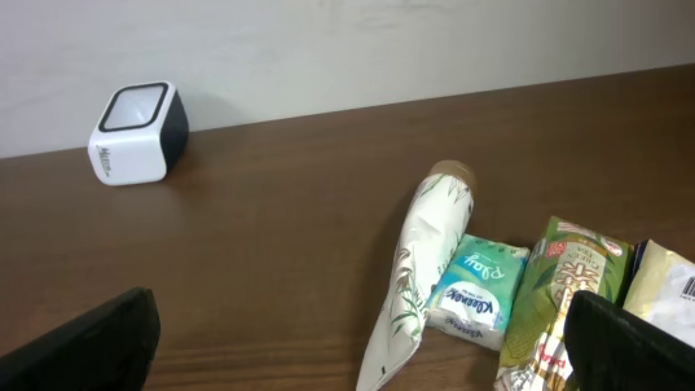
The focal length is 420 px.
[INFO] the teal packet - width: 45 millimeters.
[INFO] range to the teal packet: 267 millimeters.
